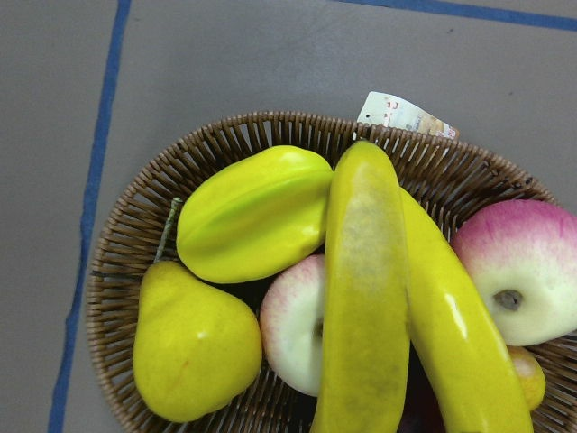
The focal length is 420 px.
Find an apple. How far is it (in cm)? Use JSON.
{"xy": [516, 247], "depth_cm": 21.3}
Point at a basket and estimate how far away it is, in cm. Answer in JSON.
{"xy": [453, 178], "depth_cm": 27.4}
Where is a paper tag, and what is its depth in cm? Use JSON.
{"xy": [389, 110], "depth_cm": 29.8}
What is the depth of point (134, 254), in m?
0.259
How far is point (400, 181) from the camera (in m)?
0.283
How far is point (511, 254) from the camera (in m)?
0.212
